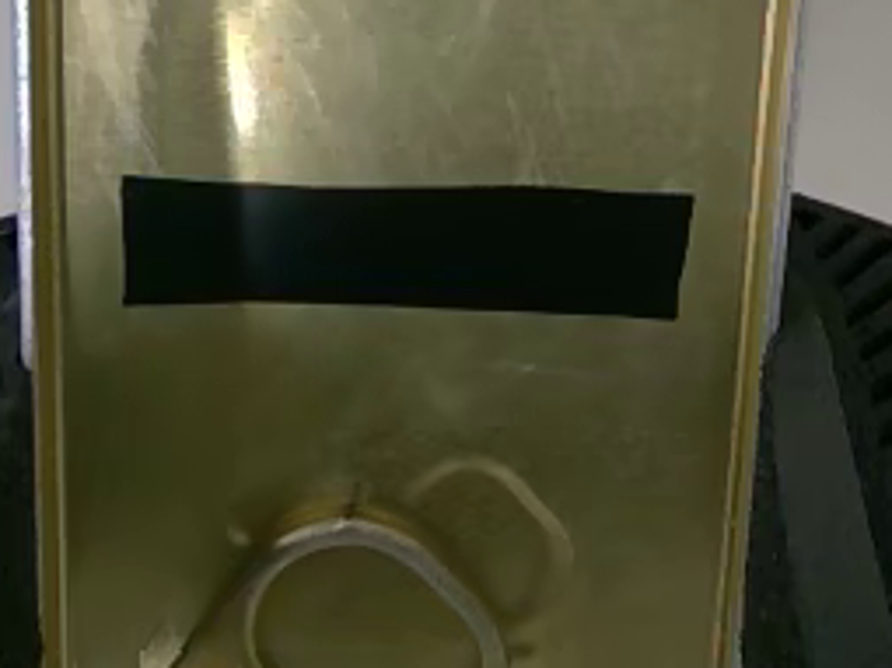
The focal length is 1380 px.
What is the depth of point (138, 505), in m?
0.10
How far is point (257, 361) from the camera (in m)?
0.10
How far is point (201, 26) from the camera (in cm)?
9.5
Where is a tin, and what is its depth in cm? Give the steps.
Location: (404, 43)
Edges: (22, 311), (778, 311)
Span in the image = 778 - 22 = 756 px
Real span ~ 5.4 cm
Distance from the camera = focal length * real span / span in the image = 1380 * 5.4 / 756 = 9.9 cm
